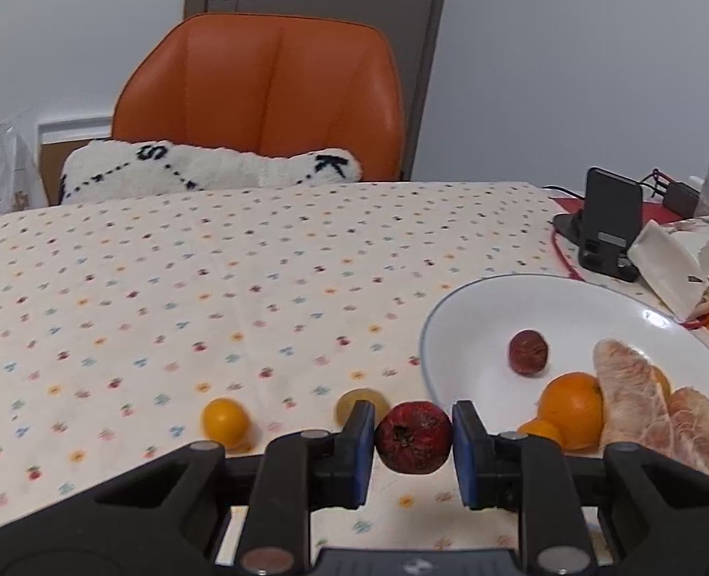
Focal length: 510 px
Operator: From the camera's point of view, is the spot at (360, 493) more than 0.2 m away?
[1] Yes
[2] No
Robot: 2
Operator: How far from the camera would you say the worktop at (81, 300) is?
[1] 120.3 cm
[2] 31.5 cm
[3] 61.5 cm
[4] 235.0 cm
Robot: 2
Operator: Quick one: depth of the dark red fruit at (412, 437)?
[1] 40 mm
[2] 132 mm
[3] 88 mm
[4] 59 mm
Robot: 2
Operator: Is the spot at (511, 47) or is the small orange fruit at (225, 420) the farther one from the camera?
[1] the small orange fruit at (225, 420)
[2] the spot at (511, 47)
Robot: 2
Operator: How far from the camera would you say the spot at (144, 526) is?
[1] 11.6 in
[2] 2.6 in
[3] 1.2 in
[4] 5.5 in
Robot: 2
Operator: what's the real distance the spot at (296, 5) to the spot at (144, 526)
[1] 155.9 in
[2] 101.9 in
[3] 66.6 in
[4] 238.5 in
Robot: 3
